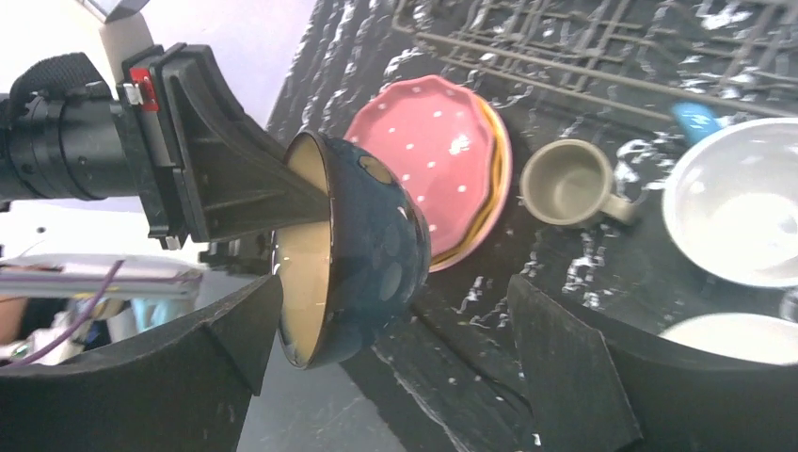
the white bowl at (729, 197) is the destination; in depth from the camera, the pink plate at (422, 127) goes closer
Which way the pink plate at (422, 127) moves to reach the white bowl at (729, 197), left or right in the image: right.
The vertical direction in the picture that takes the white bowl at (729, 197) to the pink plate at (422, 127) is up.
